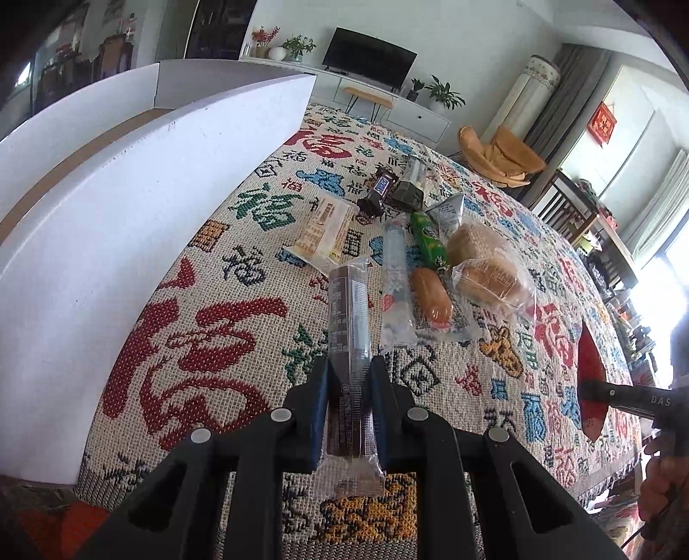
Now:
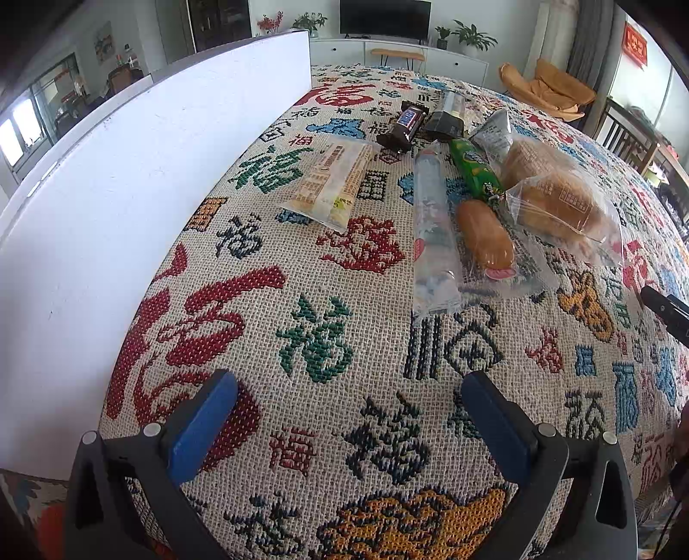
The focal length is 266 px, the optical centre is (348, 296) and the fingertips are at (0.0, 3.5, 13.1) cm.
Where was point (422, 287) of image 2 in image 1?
[389, 330]
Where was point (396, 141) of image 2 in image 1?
[372, 207]
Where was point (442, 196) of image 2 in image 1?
[404, 262]
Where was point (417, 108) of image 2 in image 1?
[389, 176]
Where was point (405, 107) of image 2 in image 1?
[380, 173]
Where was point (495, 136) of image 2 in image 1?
[448, 214]
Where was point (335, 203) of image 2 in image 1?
[329, 256]
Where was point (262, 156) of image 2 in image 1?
[259, 191]
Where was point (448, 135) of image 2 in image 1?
[411, 207]
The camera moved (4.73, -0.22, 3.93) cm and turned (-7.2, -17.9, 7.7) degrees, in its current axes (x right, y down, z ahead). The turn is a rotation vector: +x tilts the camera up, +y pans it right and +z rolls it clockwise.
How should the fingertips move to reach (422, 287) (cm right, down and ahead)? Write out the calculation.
Match in image 1: (389, 330)
Lens distortion: small
Corrected for the turn = (389, 330) rotated by (7.2, 17.9, -7.7) degrees = (483, 286)
Shift in x = 483 - 422 = 61 px
Pixels from centre = 483 - 348 = 135 px
Depth = (focal length * move right - pixels from centre * move ahead) / shift = (266 * 4.73 - 135 * 3.93) / 61 = (1258.18 - 530.55) / 61 = 727.63 / 61 = 11.9 cm
Right of the camera = (x - centre x) * depth / focal length = (422 - 348) * 11.9 / 266 = 3.3 cm
Down from the camera = (y - centre y) * depth / focal length = (287 - 296) * 11.9 / 266 = -0.4 cm
Offset = (right, down, depth) - fingertips = (3.3, -0.4, 11.9) - (0.0, 3.5, 13.1) = (3.3, -3.9, -1.2) cm
If I closed now, would that point be between the fingertips? no
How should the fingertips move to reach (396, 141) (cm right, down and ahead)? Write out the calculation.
Match in image 1: (372, 207)
Lens distortion: too large to triangulate
Depth by eye: about 19.1 cm
Right of the camera: about 4.0 cm
Down from the camera: about -12.8 cm
Offset = (right, down, depth) - fingertips = (4.0, -12.8, 19.1) - (0.0, 3.5, 13.1) = (4.0, -16.3, 6.0) cm
If I closed now, would that point be between the fingertips? no
